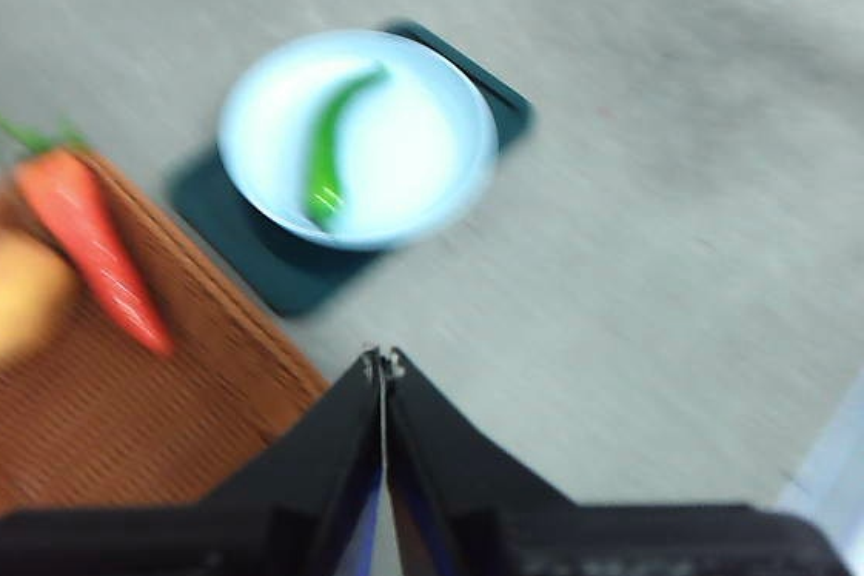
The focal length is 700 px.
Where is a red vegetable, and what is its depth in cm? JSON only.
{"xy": [60, 190], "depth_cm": 44.8}
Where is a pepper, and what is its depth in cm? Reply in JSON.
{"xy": [325, 191], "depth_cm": 50.2}
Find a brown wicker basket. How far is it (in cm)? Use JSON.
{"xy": [96, 421], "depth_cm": 43.0}
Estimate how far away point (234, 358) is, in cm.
42.6
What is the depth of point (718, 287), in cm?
48.6
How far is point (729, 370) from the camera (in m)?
0.454
